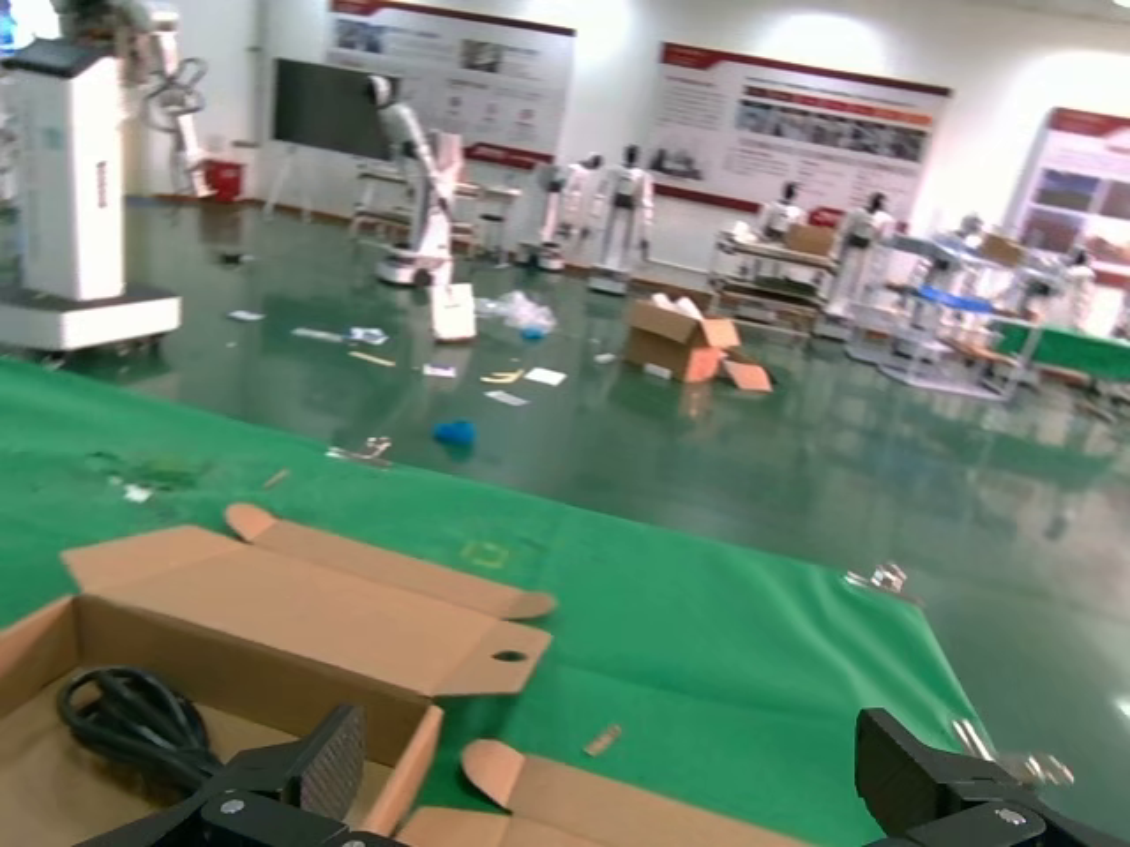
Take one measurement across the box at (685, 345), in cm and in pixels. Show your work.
Physical size ≈ 62.0 cm
Edge pixels: (629, 333), (722, 354)
Size in pixels = √((722 - 629)² + (354 - 333)²) = 95 px
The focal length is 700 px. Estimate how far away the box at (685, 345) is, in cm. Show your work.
Depth = focal length × physical size / size in pixels = 700 × 62.0 / 95 = 456.8 cm
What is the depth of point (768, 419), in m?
4.14
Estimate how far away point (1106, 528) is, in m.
3.49
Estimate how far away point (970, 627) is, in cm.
231.6
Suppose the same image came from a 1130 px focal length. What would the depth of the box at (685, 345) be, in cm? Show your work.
Depth = focal length × physical size / size in pixels = 1130 × 62.0 / 95 = 737.5 cm
